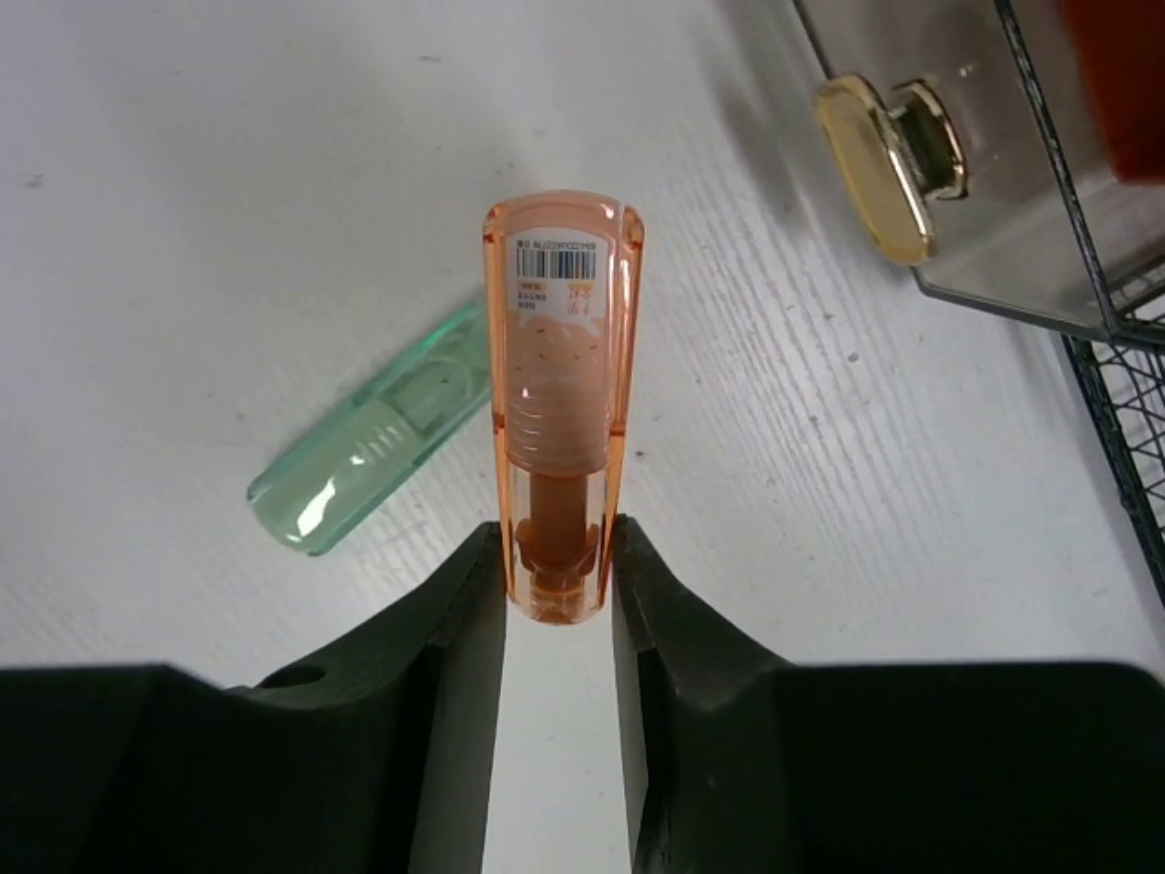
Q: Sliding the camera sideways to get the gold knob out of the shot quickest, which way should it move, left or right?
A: Left.
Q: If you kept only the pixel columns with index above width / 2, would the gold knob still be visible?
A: Yes.
